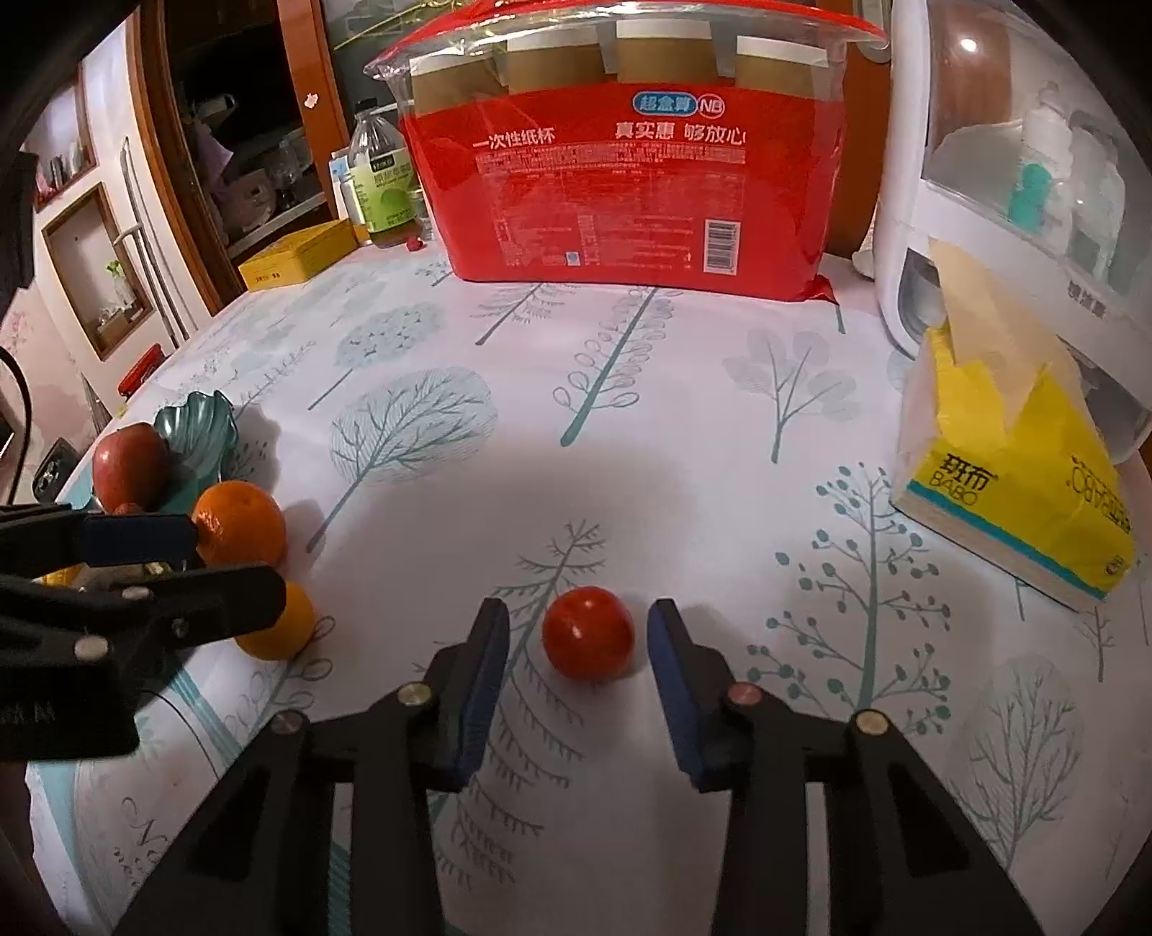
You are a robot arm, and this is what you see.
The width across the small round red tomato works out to three centimetres.
